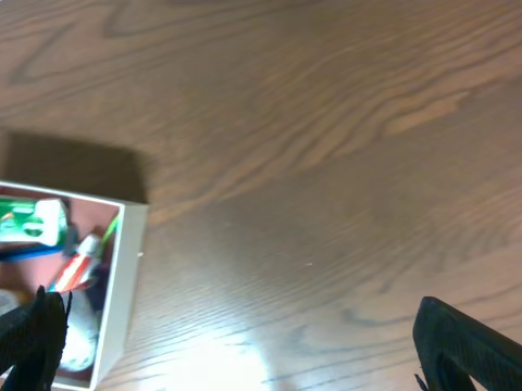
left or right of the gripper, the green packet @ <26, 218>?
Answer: For the green packet @ <26, 218>, it's left.
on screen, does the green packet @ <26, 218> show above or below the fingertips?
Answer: The green packet @ <26, 218> appears above the fingertips in the picture.
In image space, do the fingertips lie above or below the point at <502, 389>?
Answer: The fingertips appear above the point at <502, 389> in the camera image.
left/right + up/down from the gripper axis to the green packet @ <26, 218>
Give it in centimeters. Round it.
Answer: Move the gripper 26 centimeters left and 13 centimeters down.
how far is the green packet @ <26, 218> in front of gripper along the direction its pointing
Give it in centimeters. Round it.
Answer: About 30 centimeters along the axis.
